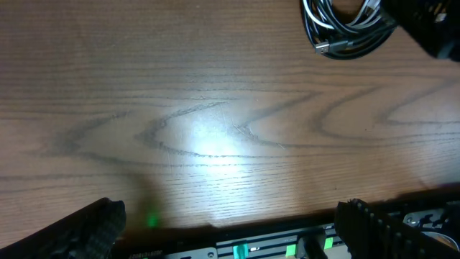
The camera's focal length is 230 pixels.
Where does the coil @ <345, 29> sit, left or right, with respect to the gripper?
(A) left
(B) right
B
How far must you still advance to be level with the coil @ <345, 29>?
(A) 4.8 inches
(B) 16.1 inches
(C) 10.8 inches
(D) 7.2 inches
D
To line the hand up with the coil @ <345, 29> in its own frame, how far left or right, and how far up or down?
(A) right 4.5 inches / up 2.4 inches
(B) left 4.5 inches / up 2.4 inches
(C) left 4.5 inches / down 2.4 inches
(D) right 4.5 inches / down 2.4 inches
A
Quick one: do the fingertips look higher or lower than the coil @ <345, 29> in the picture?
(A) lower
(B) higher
A
